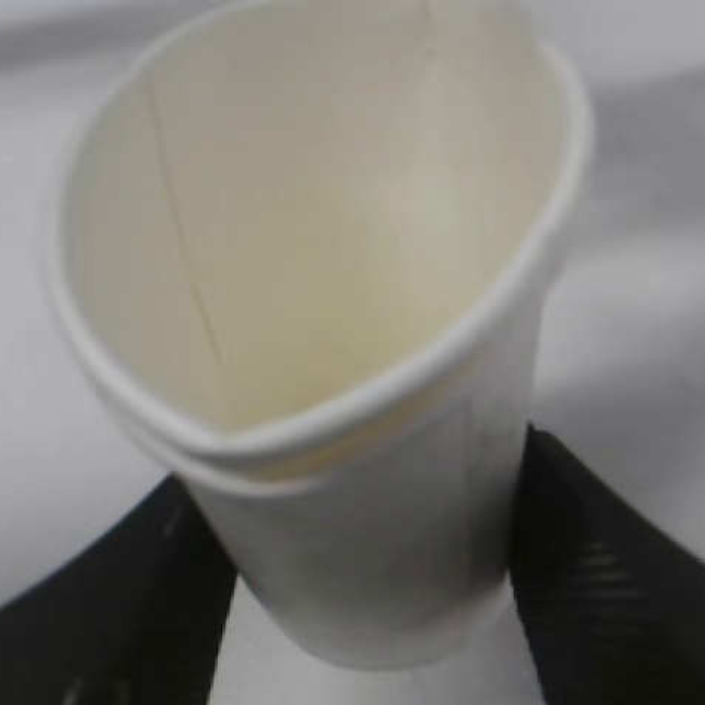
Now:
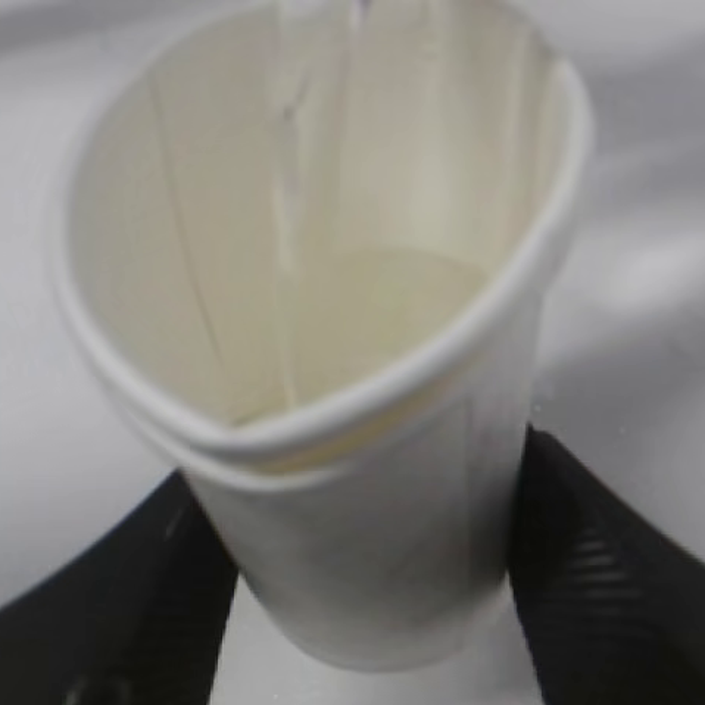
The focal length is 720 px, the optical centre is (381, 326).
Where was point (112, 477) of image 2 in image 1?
[114, 491]
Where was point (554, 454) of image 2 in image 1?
on the gripper
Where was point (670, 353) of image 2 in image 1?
[676, 375]
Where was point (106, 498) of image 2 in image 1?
[108, 512]
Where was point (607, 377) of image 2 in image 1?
[613, 397]
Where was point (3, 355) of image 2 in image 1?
[5, 365]
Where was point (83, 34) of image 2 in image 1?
[89, 46]
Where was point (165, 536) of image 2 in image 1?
on the gripper
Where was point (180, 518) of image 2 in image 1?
on the gripper
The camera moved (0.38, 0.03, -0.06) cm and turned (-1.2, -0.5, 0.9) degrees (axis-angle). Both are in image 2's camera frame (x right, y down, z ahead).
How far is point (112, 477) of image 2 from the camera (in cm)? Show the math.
Same point in image 1: (114, 491)
Lens distortion: small
Corrected for the turn = (114, 491) rotated by (1.2, 0.5, -0.9) degrees = (125, 479)
Disparity in x = 125 - 112 = 13 px
Pixels from centre = 125 - 381 = -256 px
Depth = (focal length * move right - pixels from centre * move ahead) / disparity = (720 * 0.38 - (-256) * (-0.06)) / 13 = (273.6 - 15.36) / 13 = 258.24 / 13 = 19.9 cm
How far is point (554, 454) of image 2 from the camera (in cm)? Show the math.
Same point in image 1: it moves with the camera, so can't triangulate
Estimated depth ≈ 10.7 cm
